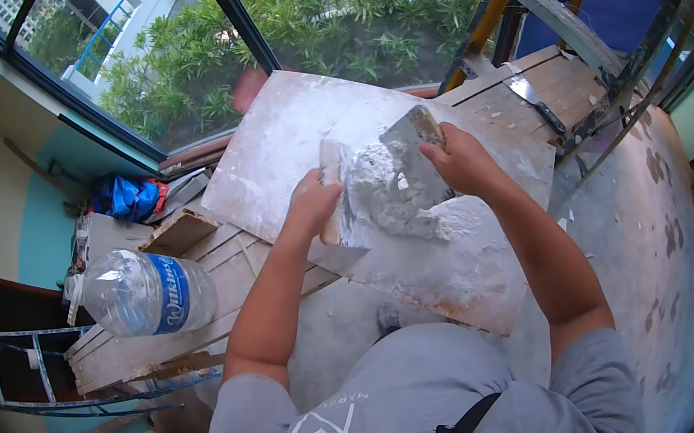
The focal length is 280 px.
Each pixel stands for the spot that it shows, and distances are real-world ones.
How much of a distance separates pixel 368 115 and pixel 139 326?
62.2 cm

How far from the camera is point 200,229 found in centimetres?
61.0

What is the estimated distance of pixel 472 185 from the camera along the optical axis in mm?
325

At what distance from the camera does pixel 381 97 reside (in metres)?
0.596

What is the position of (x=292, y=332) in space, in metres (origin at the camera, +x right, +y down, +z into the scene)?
(-0.083, 0.174, 0.386)

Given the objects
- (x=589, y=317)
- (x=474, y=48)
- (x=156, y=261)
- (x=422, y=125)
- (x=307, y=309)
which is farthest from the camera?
(x=307, y=309)

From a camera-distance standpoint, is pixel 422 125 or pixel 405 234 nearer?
pixel 422 125

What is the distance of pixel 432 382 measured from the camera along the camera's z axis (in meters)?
0.269

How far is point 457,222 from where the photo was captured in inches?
19.70

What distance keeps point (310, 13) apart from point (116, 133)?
1549 mm

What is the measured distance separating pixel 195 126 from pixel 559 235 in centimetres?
212.3

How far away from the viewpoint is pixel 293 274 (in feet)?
1.269

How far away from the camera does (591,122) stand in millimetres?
379

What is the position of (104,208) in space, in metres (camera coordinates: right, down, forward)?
(-1.882, -0.048, 1.522)

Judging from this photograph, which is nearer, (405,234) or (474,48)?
(405,234)

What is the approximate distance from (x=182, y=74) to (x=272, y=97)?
4.814 feet

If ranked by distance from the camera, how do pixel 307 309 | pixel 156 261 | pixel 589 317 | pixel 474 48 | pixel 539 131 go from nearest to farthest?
pixel 589 317, pixel 156 261, pixel 539 131, pixel 474 48, pixel 307 309

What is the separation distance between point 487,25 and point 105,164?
2.325m

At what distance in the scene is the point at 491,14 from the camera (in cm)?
50.9

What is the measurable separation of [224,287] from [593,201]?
191.0cm

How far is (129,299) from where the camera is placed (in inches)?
12.54

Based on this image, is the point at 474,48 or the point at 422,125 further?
the point at 474,48

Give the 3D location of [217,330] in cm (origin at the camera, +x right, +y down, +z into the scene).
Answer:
(-29.2, 25.6, 53.7)
